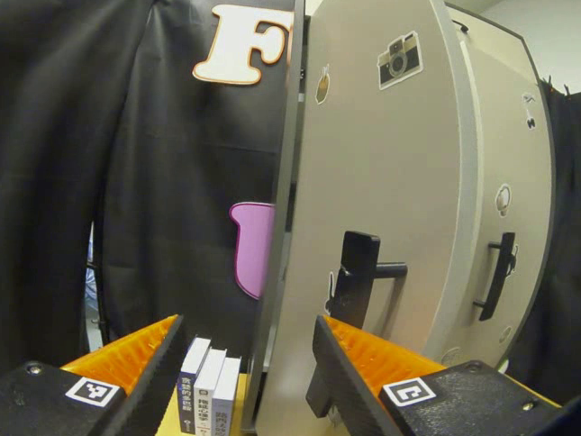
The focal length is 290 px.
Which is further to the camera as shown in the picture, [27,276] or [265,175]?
[265,175]

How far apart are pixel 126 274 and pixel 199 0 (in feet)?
2.990

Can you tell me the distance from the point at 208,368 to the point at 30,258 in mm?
415

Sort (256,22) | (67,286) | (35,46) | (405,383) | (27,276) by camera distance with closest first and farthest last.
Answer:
(405,383) → (35,46) → (27,276) → (67,286) → (256,22)

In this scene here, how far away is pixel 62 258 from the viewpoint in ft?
1.482

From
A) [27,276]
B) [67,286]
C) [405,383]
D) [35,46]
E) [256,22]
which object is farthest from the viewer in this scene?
[256,22]

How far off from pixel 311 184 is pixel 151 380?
0.260m

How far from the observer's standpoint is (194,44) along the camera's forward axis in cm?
59.9

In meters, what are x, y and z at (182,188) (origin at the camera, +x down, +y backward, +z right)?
(-0.079, -0.661, -0.262)

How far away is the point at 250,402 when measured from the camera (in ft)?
1.230

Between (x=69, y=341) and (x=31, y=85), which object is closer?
(x=31, y=85)

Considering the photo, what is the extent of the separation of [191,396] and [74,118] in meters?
0.667

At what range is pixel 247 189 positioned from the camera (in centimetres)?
68.7

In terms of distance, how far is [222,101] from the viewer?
636mm

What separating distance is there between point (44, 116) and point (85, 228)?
0.988 feet

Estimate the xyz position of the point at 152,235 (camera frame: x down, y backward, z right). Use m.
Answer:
(0.056, -0.661, -0.342)

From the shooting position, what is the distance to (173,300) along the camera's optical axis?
0.697 metres

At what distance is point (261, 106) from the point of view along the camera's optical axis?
64.9 centimetres

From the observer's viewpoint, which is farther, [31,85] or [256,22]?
[256,22]

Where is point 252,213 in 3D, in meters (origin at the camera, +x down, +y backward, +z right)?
(-0.011, -0.704, -0.093)

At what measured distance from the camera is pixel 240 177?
679 mm

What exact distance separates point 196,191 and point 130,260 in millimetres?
268

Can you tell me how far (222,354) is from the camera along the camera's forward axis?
1.871 ft
